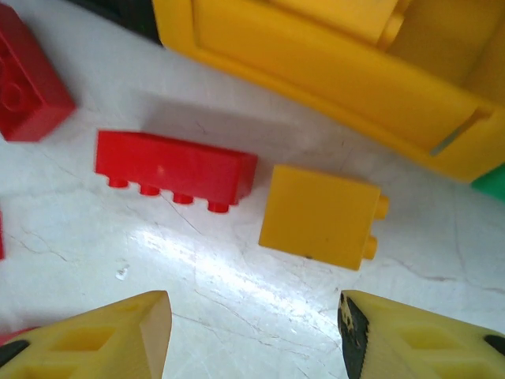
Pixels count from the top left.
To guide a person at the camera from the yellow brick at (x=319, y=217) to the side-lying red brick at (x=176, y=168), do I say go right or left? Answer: left
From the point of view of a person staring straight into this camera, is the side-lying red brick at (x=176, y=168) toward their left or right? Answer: right
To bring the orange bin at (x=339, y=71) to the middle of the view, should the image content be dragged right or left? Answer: left
